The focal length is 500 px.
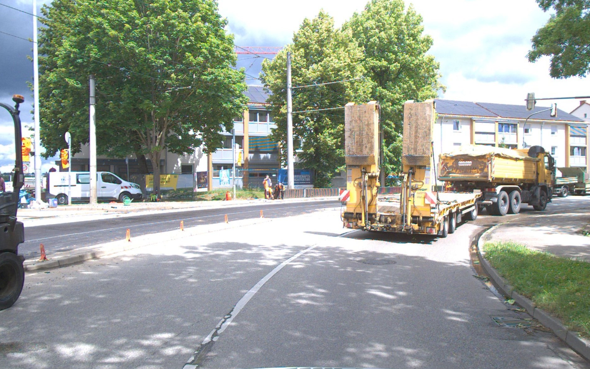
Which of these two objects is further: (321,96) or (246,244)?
(321,96)

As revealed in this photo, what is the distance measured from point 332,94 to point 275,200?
16.8 metres

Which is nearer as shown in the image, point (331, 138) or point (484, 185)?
point (484, 185)

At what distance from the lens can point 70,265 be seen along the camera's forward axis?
8.78 m

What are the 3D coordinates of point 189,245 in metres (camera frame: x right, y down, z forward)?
(-2.44, 1.34, 11.72)

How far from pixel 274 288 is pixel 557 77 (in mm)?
29382

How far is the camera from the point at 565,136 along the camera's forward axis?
66935 mm

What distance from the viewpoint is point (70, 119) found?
117 ft

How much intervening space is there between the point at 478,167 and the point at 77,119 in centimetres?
2693

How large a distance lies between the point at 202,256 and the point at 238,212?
1252cm

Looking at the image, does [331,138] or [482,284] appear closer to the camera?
[482,284]

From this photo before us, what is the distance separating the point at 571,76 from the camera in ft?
79.1

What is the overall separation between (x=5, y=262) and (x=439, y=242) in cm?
994

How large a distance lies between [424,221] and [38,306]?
8.99 m

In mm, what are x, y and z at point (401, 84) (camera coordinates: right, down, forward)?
(9626, -8603, 45438)

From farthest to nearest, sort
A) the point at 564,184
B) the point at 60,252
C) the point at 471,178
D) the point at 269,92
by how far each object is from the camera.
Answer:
the point at 269,92
the point at 564,184
the point at 471,178
the point at 60,252

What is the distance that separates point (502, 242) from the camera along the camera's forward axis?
1110 cm

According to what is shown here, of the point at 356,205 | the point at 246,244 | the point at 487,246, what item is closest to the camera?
the point at 487,246

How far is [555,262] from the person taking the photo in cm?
779

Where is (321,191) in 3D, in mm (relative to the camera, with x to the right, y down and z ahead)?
(1941, 487, 37383)

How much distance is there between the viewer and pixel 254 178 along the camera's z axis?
1970 inches

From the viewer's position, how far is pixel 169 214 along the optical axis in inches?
820

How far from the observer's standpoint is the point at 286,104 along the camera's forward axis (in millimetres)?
39634
